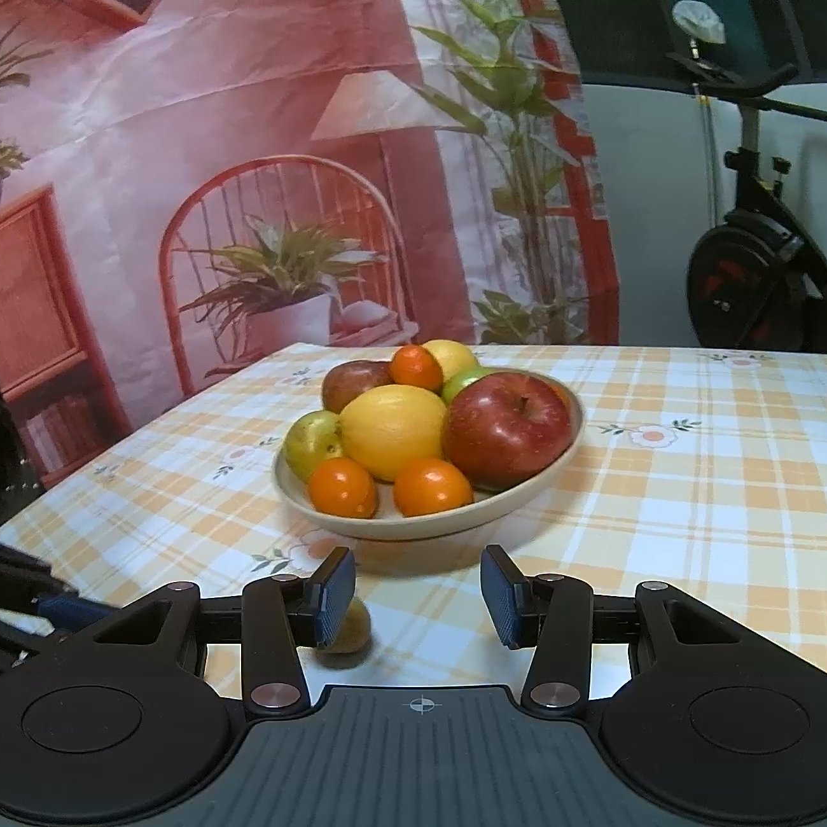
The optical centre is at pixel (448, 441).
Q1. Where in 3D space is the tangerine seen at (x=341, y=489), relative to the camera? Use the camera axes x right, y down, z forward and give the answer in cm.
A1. (-3.8, 2.3, 24.1)

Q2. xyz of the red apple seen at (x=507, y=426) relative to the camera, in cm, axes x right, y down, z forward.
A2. (4.2, -0.8, 22.0)

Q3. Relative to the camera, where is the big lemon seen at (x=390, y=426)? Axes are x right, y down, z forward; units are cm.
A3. (-1.4, -1.0, 25.4)

